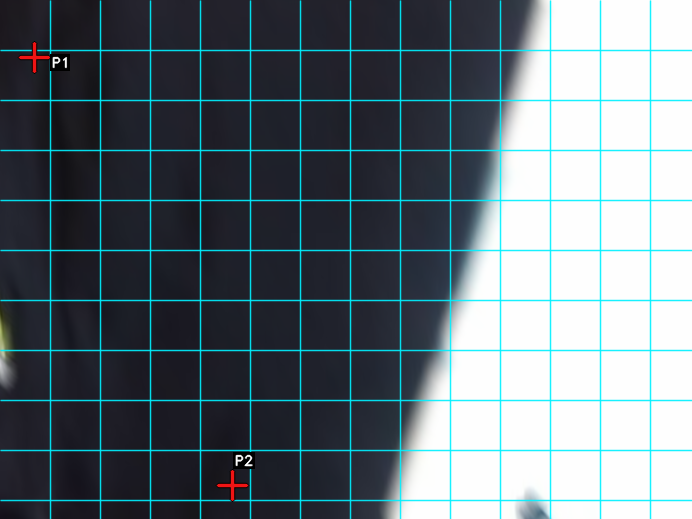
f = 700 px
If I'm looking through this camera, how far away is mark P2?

16.2 centimetres

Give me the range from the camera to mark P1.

25.0 centimetres

